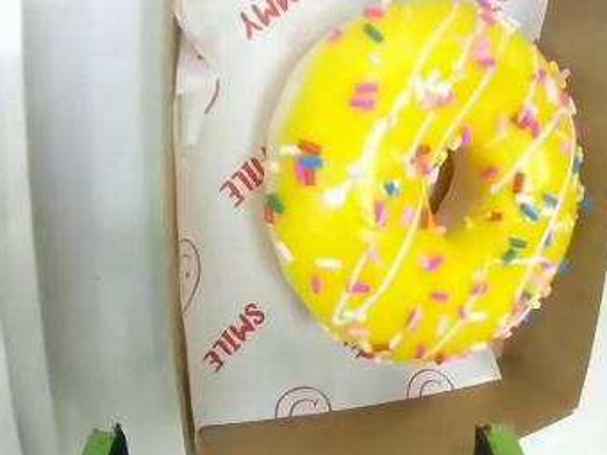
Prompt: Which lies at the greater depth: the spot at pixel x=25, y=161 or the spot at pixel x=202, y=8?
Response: the spot at pixel x=202, y=8

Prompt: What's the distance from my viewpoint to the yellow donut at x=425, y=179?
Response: 5.6 inches

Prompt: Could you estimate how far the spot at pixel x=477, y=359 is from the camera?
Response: 8.1 inches

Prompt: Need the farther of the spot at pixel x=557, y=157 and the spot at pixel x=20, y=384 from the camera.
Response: the spot at pixel x=557, y=157

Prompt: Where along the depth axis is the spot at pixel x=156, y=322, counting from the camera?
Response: 6.3 inches

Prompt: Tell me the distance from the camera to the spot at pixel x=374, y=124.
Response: 5.3 inches

